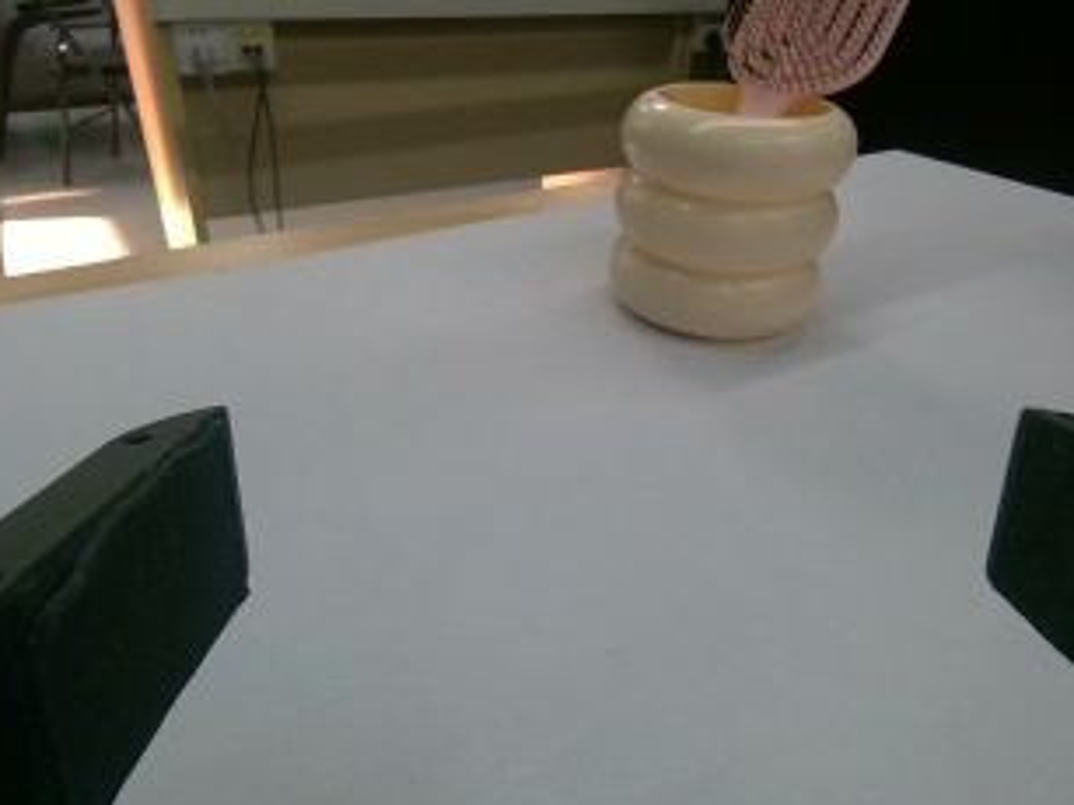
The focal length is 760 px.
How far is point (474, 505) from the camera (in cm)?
25.2
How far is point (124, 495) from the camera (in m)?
0.071
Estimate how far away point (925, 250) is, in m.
0.474
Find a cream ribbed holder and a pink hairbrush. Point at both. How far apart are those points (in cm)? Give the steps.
Cream ribbed holder: at (729, 211), depth ≈ 32.2 cm
Pink hairbrush: at (806, 43), depth ≈ 33.0 cm
Difference in the image plane ≈ 8.4 cm
Depth difference = 33.0 − 32.2 = 0.8 cm
Straight-line distance = √(difference in the image plane² + depth difference²) = √(8.4² + 0.8²) = 8.4 cm
